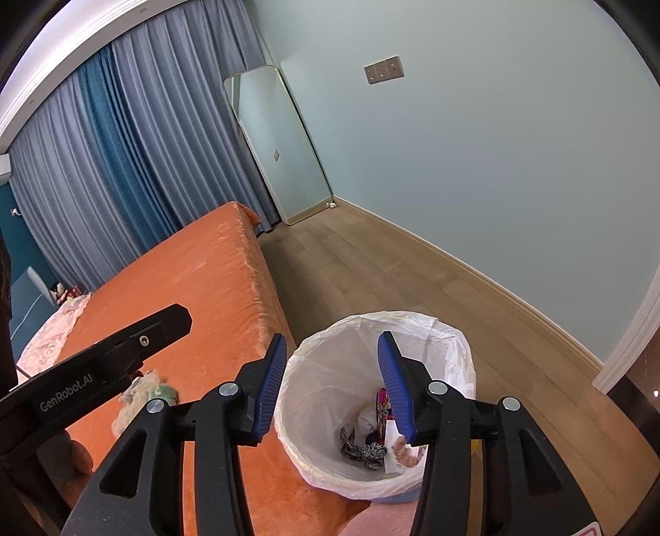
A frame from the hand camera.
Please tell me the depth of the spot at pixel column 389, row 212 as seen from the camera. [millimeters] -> 1472 millimeters
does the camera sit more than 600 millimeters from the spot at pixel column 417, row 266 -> yes
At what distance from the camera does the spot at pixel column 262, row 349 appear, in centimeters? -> 44.6 centimeters
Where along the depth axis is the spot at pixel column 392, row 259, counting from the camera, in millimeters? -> 1344 millimeters
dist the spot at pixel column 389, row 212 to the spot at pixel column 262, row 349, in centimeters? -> 124.3 centimeters
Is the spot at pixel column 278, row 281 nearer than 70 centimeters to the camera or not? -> no
